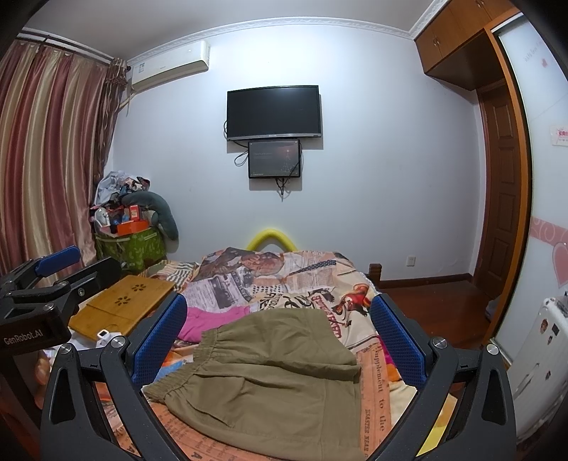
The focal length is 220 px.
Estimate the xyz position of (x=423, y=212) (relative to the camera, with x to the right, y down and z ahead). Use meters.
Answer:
(1.277, -0.198, 1.607)

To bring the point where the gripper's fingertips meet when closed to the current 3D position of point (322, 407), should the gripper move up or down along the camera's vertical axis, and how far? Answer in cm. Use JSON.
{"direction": "down", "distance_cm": 26.6}

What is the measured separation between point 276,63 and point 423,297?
237.1 centimetres

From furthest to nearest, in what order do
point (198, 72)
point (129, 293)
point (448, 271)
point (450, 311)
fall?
point (448, 271) → point (198, 72) → point (450, 311) → point (129, 293)

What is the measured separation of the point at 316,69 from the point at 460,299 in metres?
2.361

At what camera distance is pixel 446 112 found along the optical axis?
1.348 meters

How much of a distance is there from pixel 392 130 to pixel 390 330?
1879 millimetres

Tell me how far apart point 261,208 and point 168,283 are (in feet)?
3.230

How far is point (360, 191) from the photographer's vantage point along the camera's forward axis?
1.626m

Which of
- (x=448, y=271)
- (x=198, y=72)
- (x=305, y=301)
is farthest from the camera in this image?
(x=448, y=271)

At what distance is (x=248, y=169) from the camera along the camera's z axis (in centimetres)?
160.8

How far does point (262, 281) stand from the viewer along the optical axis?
0.899 m

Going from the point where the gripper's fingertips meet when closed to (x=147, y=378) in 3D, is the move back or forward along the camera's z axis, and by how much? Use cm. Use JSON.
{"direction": "back", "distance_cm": 6.7}

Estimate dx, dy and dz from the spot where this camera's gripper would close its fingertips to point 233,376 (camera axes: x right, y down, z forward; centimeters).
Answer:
(-8.2, 21.9, 20.2)

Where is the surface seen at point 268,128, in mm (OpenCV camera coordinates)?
(-68, -794, 1505)

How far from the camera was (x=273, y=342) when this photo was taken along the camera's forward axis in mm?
471

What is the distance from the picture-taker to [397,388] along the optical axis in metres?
0.316

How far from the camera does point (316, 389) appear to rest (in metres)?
0.340

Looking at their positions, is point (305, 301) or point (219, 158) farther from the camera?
point (219, 158)

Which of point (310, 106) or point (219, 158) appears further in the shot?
point (219, 158)

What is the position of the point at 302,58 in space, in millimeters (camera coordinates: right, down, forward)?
(210, -1483, 1389)

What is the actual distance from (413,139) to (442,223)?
2.661ft

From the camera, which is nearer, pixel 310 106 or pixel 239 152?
pixel 310 106

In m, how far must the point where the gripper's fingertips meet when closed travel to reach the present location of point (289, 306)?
0.567

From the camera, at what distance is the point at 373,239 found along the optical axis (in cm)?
170.9

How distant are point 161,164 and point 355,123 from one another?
1700 millimetres

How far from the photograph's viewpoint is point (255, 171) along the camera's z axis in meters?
1.595
